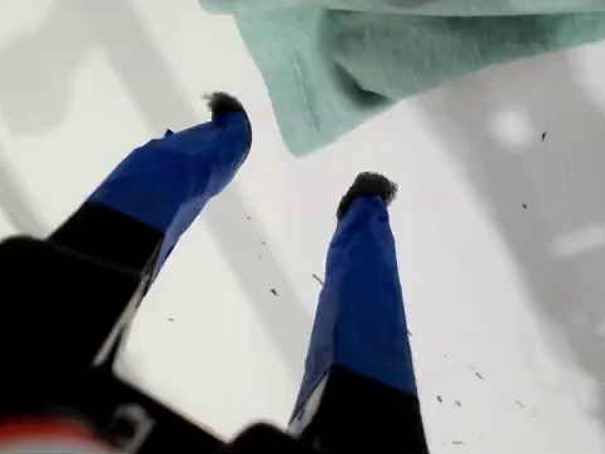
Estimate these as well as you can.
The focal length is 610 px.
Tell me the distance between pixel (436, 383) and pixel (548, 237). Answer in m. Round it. About 0.10 m.
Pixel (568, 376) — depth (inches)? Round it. About 10 in.
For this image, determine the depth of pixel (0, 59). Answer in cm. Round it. About 32 cm.
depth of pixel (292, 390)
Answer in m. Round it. About 0.34 m.
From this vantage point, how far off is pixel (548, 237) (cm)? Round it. About 22 cm.
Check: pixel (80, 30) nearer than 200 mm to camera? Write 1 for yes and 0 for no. 0
